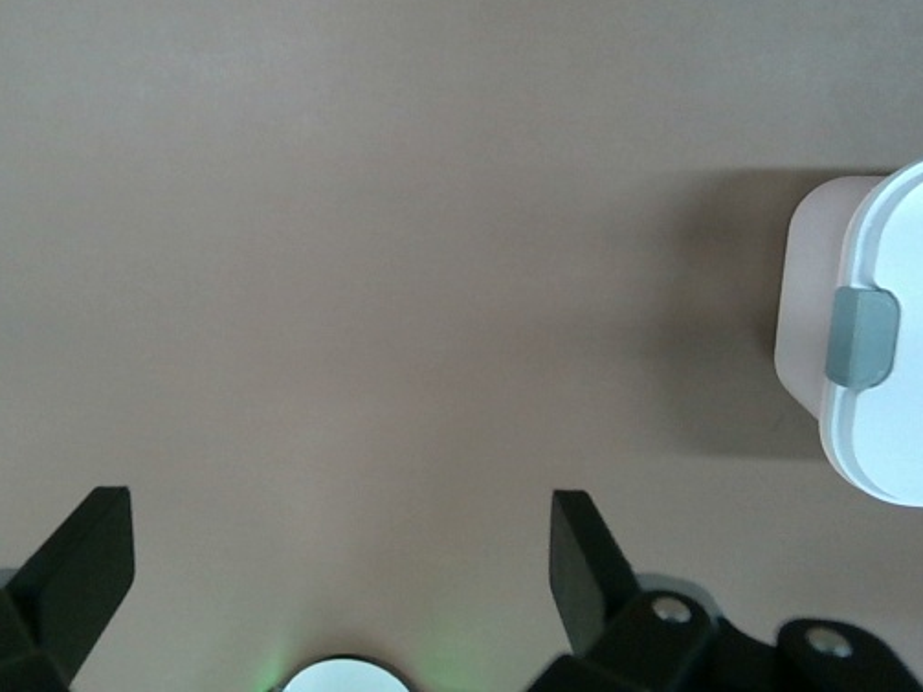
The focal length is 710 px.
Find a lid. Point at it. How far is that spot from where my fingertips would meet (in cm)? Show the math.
Where the fingertips would meet: pixel (340, 528), depth ≈ 16.4 cm
Lid: pixel (896, 399), depth ≈ 45.7 cm
Ahead = object depth - fingertip depth = 45.7 - 16.4 = 29.3 cm
Right of the fingertips ≈ 34.2 cm
Down from the fingertips ≈ 2.8 cm
Total distance = √(ahead² + right² + down²) = √(29.3² + 34.2² + 2.8²) = 45.1 cm
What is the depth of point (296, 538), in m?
0.680
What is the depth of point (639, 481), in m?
0.646
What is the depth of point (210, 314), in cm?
64.4
